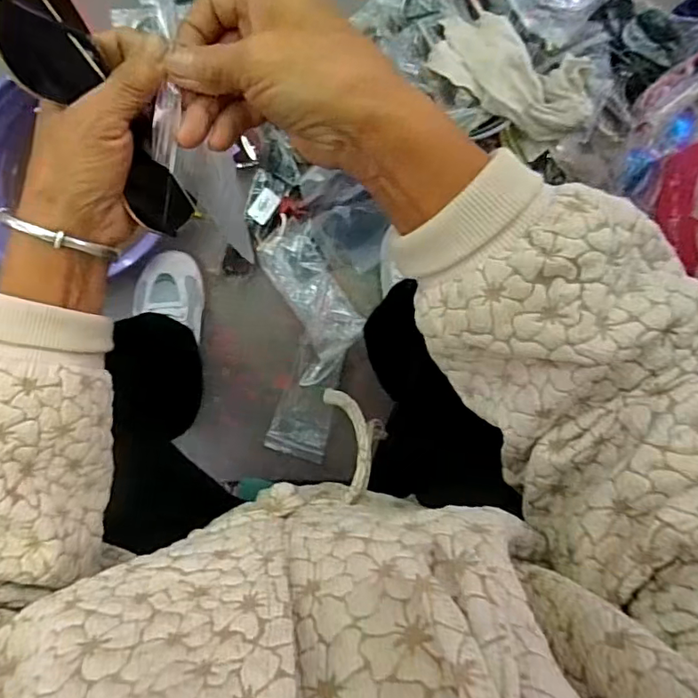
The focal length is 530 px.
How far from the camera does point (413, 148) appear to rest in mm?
224

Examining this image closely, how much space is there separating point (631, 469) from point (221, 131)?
8.95 inches

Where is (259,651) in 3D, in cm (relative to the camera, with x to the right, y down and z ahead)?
(-2.9, 9.1, 16.8)

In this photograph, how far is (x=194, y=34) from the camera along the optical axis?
0.780 feet

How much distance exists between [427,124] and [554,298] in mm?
87

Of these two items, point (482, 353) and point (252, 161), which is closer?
point (482, 353)

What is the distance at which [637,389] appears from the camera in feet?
0.798

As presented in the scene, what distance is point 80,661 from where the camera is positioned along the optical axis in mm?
178

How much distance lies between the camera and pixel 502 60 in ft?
2.085

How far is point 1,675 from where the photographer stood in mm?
199

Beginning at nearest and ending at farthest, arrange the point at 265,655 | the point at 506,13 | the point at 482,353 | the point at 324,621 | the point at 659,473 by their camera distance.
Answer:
the point at 265,655
the point at 324,621
the point at 659,473
the point at 482,353
the point at 506,13

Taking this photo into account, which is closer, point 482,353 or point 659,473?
point 659,473

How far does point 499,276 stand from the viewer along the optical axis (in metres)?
0.223

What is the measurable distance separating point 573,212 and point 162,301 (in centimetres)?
57.8

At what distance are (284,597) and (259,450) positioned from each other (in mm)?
569

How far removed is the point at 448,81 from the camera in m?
0.661

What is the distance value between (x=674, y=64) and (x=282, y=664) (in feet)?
2.715

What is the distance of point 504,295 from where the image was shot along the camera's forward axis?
224mm

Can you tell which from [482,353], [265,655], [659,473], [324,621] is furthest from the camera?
[482,353]

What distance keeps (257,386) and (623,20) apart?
26.97 inches

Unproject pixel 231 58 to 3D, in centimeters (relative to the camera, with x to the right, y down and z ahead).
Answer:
(-5.1, -12.5, 21.4)

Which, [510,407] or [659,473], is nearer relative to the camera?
[659,473]

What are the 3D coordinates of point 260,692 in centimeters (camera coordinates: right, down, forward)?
(-2.6, 9.5, 15.5)
